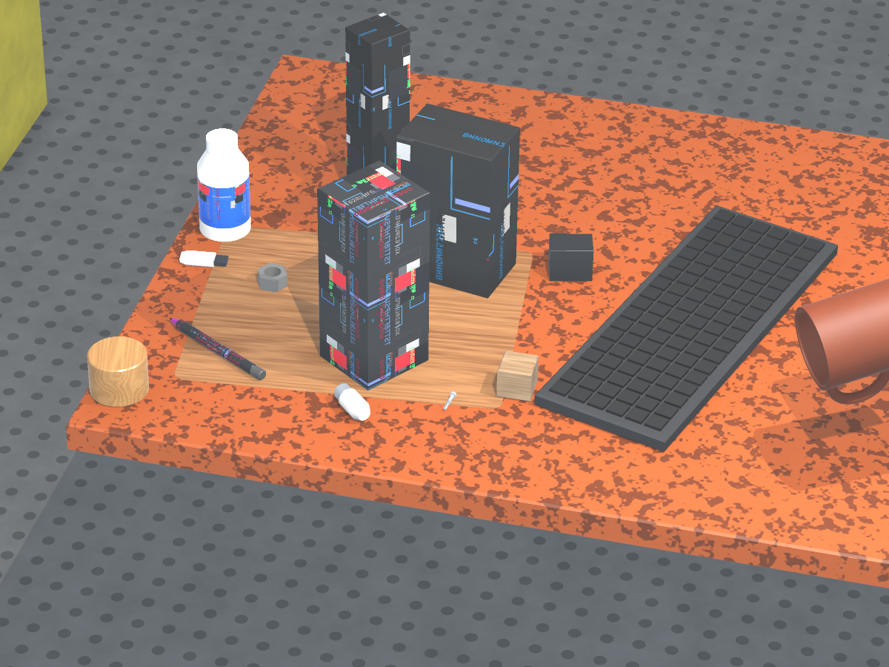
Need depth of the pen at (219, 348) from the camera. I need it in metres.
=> 2.71
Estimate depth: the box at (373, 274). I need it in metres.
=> 2.60
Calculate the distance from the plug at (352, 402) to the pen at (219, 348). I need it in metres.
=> 0.15
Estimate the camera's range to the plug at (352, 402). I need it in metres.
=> 2.63
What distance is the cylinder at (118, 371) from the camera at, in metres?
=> 2.62
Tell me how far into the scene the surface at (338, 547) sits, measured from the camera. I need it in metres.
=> 3.58
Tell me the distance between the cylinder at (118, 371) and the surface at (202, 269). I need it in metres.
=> 0.23
